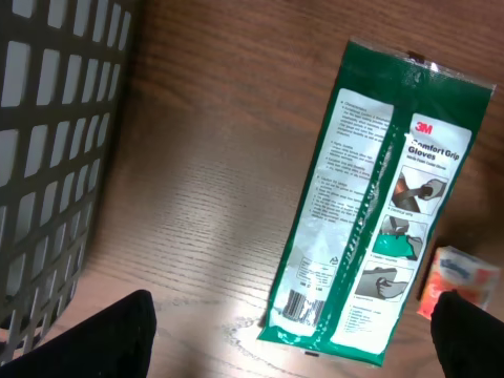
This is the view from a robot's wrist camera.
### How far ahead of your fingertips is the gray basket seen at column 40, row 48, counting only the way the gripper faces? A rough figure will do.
Roughly 9 cm ahead of the tips.

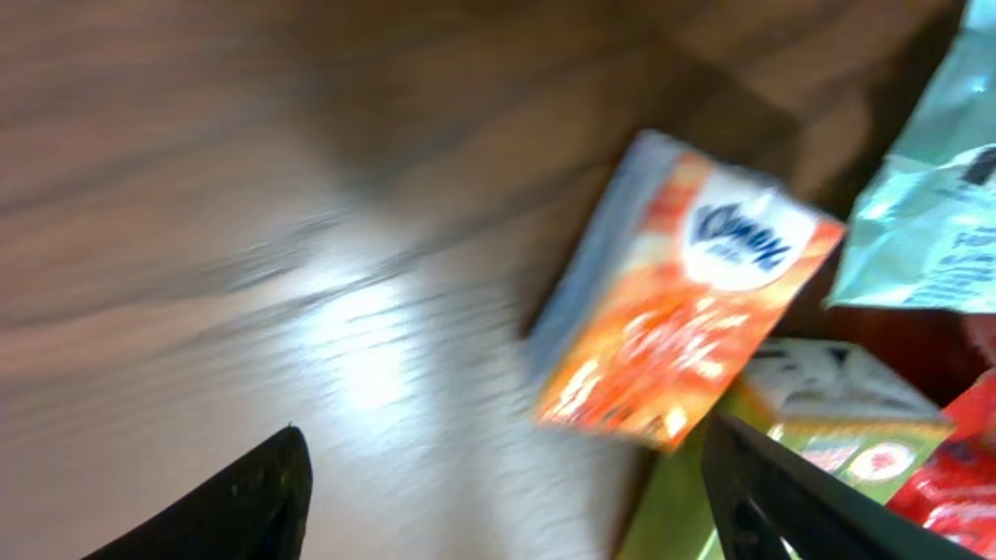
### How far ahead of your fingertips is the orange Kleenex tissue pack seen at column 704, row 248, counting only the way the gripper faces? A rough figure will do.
Roughly 4 cm ahead of the tips.

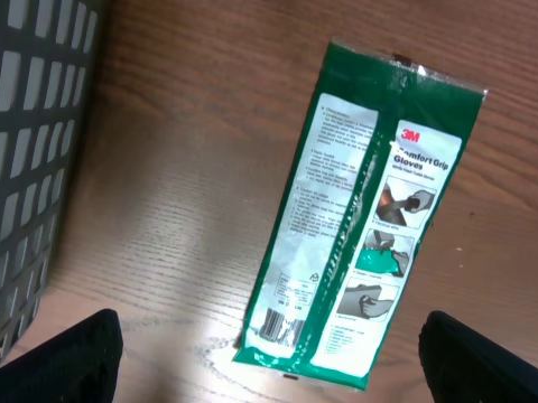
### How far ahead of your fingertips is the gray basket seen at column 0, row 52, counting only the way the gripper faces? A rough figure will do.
Roughly 9 cm ahead of the tips.

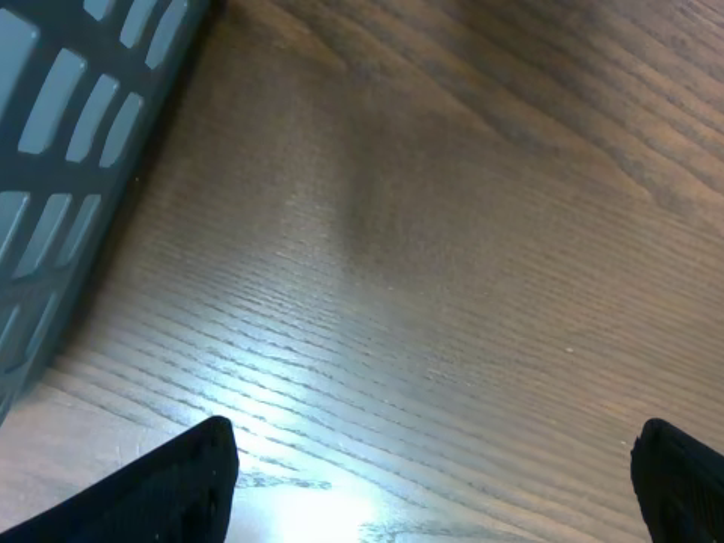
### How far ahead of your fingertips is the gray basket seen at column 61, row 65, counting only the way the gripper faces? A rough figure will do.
Roughly 5 cm ahead of the tips.

